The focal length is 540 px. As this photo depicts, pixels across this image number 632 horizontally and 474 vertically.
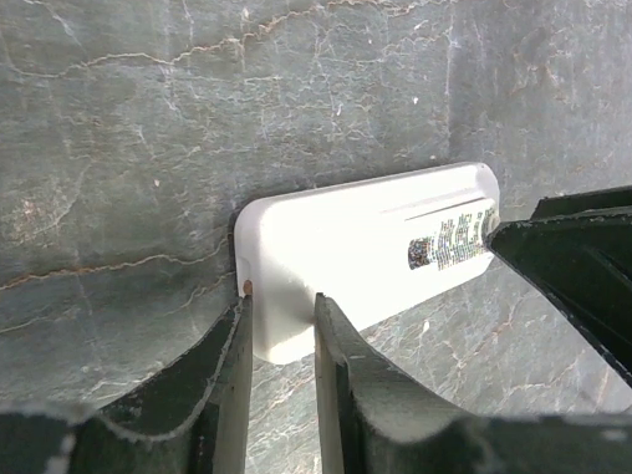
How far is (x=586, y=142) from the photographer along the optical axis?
1.143ft

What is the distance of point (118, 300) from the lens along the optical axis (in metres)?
0.133

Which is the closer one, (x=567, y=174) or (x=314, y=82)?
(x=314, y=82)

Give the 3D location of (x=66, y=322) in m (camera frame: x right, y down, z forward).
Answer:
(-0.060, 0.021, 0.124)

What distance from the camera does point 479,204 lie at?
20.8cm

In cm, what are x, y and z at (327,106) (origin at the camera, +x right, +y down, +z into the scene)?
(0.4, -4.3, 17.9)

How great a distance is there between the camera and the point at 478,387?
0.923ft

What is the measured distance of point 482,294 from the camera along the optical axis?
0.272 m

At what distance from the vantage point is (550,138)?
0.308m

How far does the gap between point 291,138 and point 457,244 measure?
0.249 feet

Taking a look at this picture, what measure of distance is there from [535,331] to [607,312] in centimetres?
15.3

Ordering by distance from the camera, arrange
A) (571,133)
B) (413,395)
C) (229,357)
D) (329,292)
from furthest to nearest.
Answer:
(571,133), (329,292), (229,357), (413,395)

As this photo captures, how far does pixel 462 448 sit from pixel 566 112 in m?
0.321

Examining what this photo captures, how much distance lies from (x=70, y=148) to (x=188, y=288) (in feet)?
0.160

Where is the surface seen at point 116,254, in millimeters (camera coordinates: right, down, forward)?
(-50, 4, 132)

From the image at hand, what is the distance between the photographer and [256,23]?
15.4 centimetres

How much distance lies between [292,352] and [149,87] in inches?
3.24

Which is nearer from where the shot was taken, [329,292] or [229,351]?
[229,351]

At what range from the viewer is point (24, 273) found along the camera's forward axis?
116 millimetres

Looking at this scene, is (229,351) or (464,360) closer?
(229,351)

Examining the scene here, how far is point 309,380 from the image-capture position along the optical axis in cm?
18.8

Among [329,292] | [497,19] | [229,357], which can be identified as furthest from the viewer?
[497,19]

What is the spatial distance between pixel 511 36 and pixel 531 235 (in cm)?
11.9
